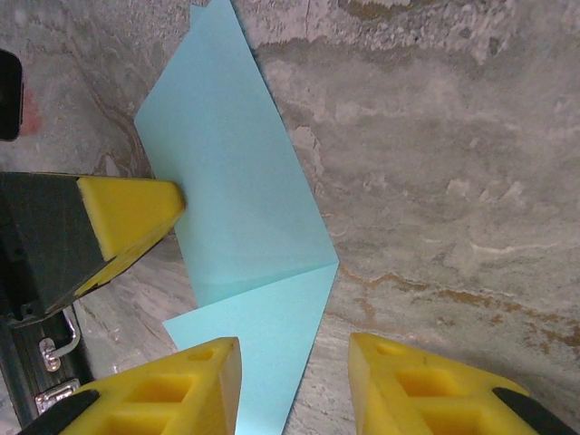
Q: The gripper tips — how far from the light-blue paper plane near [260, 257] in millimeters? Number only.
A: 54
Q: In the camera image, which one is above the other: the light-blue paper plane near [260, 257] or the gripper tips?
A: the light-blue paper plane near [260, 257]
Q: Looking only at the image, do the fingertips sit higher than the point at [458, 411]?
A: yes
